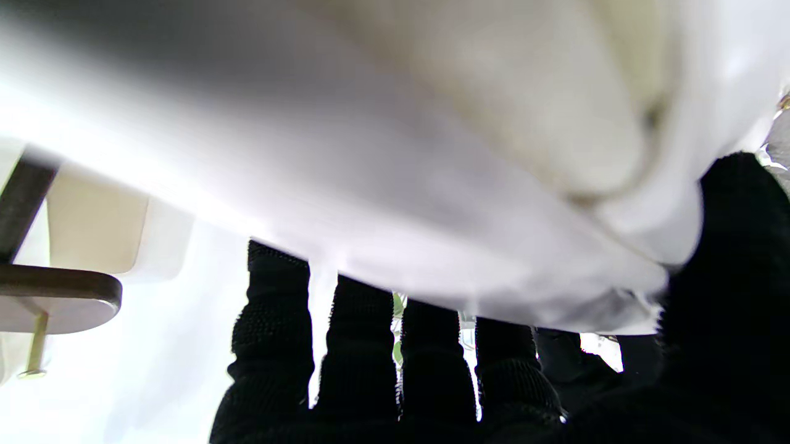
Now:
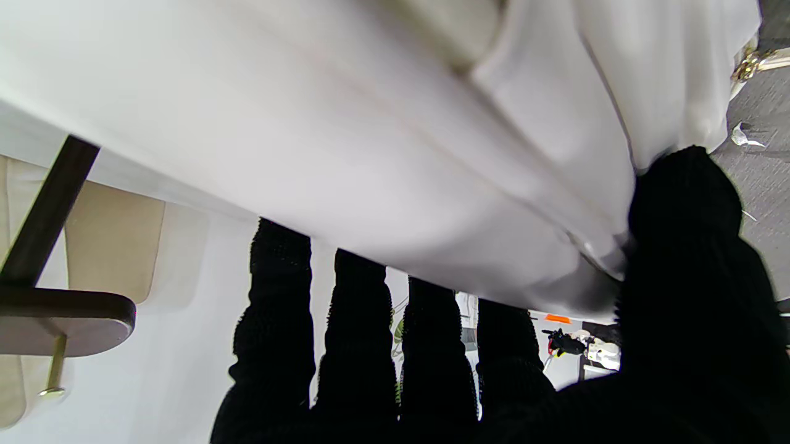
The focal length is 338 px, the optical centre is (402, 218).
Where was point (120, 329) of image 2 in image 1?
[105, 309]
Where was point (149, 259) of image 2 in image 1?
[136, 229]
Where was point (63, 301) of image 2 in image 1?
[45, 280]
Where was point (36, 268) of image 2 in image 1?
[15, 242]
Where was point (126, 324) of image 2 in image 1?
[111, 304]
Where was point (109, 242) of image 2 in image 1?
[93, 209]
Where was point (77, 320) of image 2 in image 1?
[59, 300]
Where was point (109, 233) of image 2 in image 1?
[94, 199]
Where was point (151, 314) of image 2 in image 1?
[136, 285]
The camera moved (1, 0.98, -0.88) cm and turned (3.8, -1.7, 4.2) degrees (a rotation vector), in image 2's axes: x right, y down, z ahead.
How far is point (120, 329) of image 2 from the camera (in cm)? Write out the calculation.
Match in image 1: (105, 309)
Lens distortion: small
Without the rotation = (105, 309) rotated by (-3.8, 1.7, -4.2) degrees = (124, 352)
Parallax in y = 352 − 329 = 23 px
Pixels from centre = 352 − 218 = 134 px
Depth = (focal length × move down − pixels from centre × move ahead) / parallax = (338 × 0.98 − 134 × (-0.88)) / 23 = (331.24 − (-117.92)) / 23 = 449.16 / 23 = 19.5 cm
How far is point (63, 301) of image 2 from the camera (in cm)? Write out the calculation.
Match in image 1: (45, 280)
Lens distortion: too large to triangulate
Estimated depth ≈ 17.1 cm
